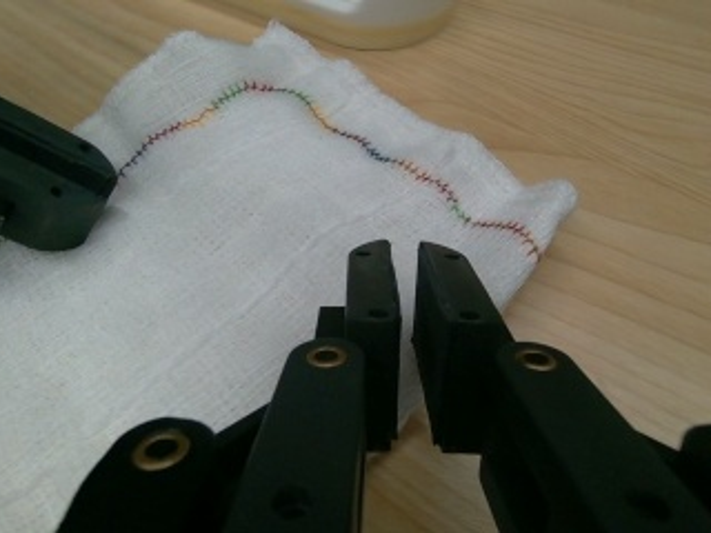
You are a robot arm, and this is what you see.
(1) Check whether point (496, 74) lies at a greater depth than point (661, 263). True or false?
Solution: true
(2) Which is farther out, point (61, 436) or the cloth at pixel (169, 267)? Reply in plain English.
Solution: The cloth at pixel (169, 267), by depth.
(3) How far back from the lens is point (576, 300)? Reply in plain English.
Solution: It's about 128 millimeters away.
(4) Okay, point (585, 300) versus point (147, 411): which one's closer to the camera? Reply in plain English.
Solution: Looks like point (147, 411).
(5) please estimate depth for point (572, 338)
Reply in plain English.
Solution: The depth is 122 millimeters.
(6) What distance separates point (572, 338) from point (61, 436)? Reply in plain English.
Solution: Roughly 116 millimeters in a straight line.
